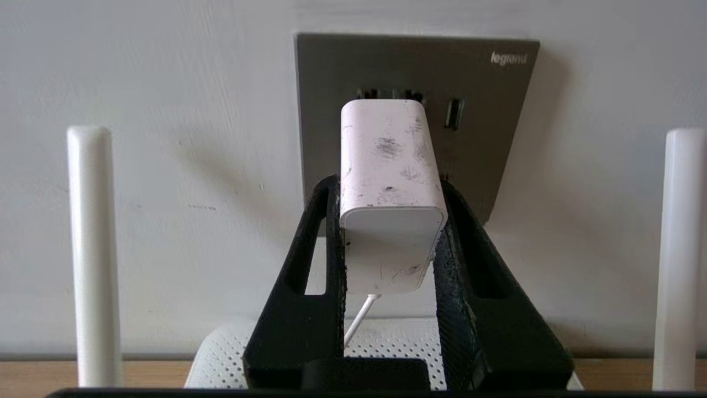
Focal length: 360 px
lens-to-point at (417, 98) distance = 5.4 inches.
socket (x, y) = (486, 139)
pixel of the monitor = No monitor in this image.
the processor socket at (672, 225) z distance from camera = No processor socket in this image.
